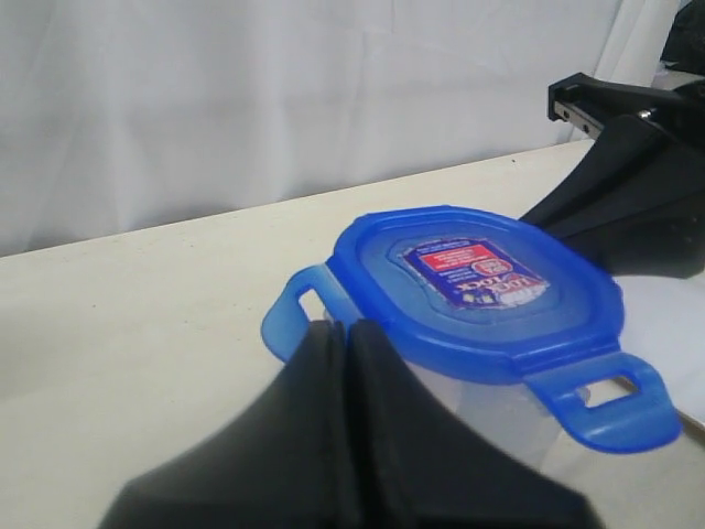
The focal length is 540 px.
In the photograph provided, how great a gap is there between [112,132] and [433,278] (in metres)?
0.41

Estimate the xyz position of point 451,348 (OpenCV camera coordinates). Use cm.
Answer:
(2.5, 2.7, 13.7)

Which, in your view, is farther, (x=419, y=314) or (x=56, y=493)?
(x=56, y=493)

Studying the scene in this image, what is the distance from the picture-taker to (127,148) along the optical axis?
1.605 feet

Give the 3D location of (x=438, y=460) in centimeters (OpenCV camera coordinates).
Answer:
(1.0, 2.6, 6.4)

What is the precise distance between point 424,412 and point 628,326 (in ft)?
1.43

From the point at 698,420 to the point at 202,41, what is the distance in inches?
19.04

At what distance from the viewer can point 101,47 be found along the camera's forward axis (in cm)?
44.2

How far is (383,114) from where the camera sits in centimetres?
64.8

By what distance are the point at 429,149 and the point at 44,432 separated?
0.55 m

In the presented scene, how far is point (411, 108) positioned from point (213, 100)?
0.26 m

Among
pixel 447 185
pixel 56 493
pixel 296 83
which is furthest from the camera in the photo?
pixel 447 185

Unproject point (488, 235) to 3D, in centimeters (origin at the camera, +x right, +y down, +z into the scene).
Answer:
(4.7, -0.2, 18.6)

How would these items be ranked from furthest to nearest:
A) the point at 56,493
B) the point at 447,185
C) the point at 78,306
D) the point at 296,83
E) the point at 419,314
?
the point at 447,185 → the point at 296,83 → the point at 78,306 → the point at 56,493 → the point at 419,314

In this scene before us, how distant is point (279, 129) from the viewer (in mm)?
573

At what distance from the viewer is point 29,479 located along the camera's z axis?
0.935 ft

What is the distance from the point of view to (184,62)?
1.590 ft

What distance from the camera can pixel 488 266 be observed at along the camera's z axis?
170mm

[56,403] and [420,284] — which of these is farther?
[56,403]

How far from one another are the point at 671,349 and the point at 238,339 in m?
0.34

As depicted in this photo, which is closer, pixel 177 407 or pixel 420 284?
pixel 420 284

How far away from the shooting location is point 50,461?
0.30 m

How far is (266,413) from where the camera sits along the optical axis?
78 mm
